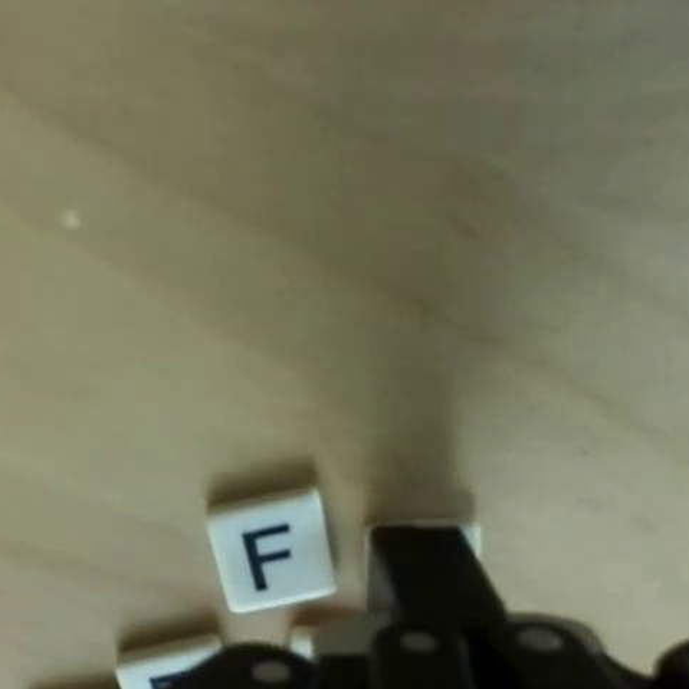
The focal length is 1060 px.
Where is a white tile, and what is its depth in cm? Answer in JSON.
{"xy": [268, 534], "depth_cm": 17.1}
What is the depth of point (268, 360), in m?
0.163
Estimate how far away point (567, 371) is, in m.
0.165
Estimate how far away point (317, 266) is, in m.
0.158
